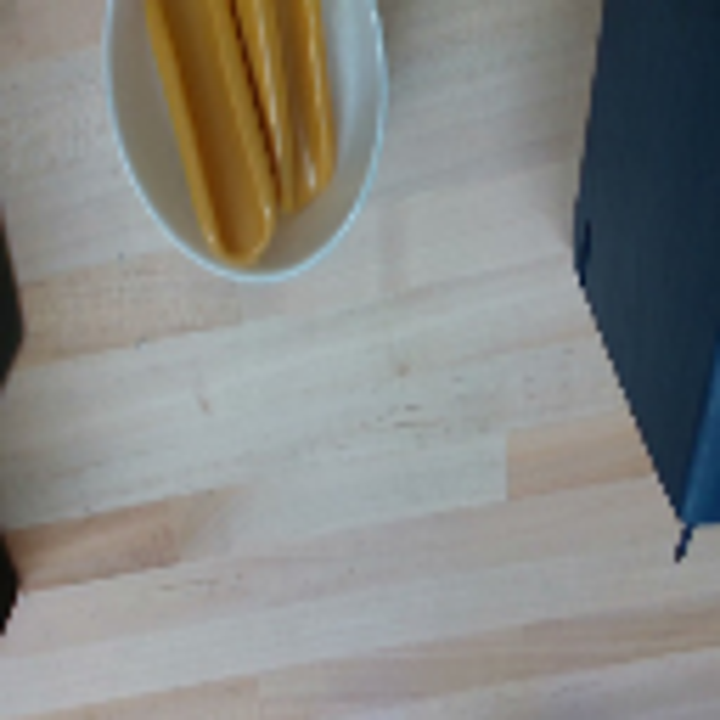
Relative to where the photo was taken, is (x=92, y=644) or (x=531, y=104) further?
(x=92, y=644)

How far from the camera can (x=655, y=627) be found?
0.445 meters

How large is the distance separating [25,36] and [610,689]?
0.441 metres

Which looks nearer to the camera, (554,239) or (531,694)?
(554,239)

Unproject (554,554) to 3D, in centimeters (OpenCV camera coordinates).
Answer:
(11.7, 8.9, 42.2)

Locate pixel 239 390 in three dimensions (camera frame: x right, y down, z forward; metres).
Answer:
(-0.066, 0.013, 0.378)

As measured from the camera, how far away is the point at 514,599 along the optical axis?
435mm

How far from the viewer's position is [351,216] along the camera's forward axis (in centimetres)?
28.9

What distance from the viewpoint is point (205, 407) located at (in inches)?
15.00

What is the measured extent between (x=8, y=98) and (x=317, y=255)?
0.156 meters

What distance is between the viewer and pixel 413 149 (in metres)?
0.332

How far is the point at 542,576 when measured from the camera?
1.406 ft

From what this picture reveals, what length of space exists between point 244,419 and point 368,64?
0.163m

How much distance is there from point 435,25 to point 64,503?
0.283 m

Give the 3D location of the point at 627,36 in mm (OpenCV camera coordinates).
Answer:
(108, -98, 285)

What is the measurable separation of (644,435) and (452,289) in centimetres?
12.2

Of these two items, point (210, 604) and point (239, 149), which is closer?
point (239, 149)

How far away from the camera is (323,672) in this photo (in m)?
0.455

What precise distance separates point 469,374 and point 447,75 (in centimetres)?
11.9

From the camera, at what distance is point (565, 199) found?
341mm

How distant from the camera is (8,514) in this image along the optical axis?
40.6 centimetres
